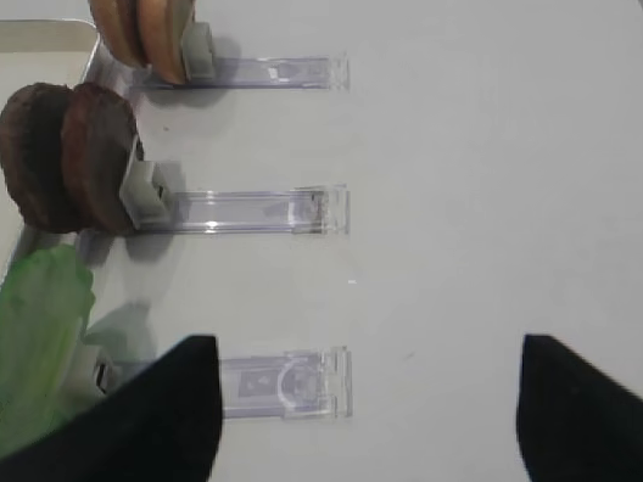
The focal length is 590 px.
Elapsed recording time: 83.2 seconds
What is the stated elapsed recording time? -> 83.2 seconds
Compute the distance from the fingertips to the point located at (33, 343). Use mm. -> 209 mm
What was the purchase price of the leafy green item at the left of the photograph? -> The price of the leafy green item cannot be determined from the photograph.
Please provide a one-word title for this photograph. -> Ingredients
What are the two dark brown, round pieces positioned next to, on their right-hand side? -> They are next to a small white block on a clear plastic strip.
